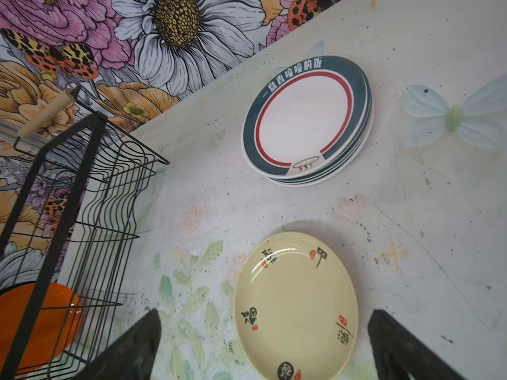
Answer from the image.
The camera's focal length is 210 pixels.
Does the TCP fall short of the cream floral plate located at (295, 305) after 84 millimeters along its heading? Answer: Yes.
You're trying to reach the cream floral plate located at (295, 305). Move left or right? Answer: To grasp the cream floral plate located at (295, 305), the jaws have to slide right.
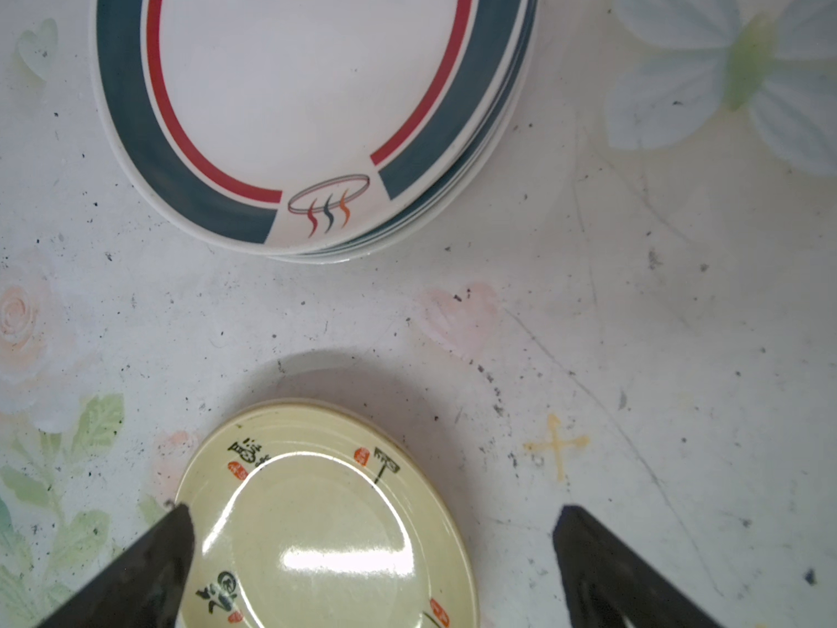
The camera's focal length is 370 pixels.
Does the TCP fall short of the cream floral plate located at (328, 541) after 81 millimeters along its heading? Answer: No.
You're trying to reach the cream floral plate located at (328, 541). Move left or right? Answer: To grasp the cream floral plate located at (328, 541), the jaws have to slide left.
